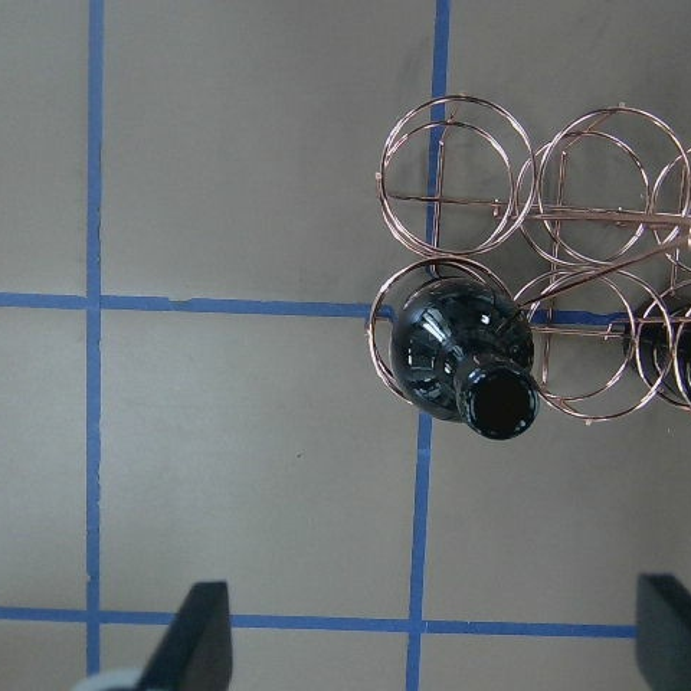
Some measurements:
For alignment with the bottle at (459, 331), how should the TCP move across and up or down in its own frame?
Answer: 0.026 meters right; 0.047 meters up
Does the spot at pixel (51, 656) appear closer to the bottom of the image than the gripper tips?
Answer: yes
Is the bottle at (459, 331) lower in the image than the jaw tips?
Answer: no
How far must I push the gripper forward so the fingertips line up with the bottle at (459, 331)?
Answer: 0.160 meters
